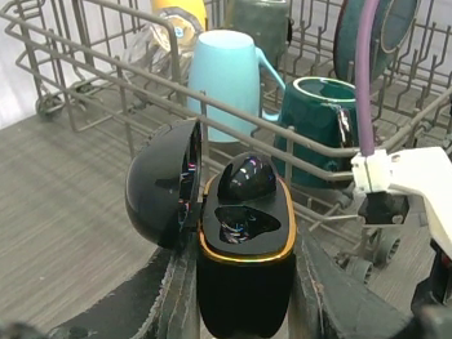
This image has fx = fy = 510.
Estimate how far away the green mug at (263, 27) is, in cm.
71.1
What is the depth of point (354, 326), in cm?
7.4
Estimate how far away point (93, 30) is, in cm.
69.7
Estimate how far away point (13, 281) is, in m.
0.434
